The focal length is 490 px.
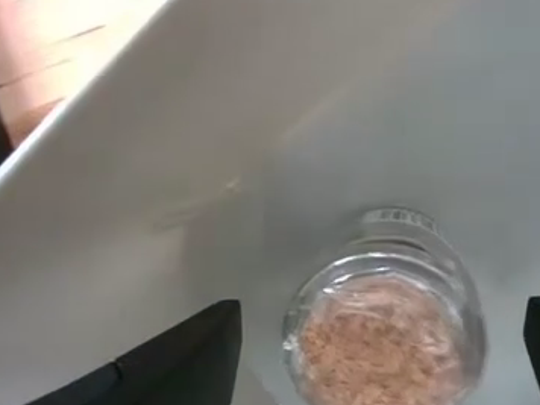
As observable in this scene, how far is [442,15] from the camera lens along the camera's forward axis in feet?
0.413

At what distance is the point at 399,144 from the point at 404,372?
6.9 centimetres

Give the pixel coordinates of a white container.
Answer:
[79, 243]

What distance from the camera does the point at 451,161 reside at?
0.131 metres

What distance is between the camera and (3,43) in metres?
0.173

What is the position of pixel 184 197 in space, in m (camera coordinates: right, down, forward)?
(-0.024, -0.001, 0.147)

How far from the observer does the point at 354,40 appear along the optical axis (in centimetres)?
13.3

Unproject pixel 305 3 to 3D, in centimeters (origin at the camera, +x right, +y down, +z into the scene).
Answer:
(1.0, -5.2, 13.3)

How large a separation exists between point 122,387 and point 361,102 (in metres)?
0.097

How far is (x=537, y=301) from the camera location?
0.095 m

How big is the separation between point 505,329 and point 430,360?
64mm

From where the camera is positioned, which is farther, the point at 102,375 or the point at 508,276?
the point at 508,276

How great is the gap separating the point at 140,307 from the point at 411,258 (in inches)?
3.41

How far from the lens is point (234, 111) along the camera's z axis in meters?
0.140

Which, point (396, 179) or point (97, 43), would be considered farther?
point (97, 43)

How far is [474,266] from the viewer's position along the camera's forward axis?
133 mm

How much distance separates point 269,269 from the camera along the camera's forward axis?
15.3cm

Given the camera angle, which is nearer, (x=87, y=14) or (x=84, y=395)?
(x=84, y=395)
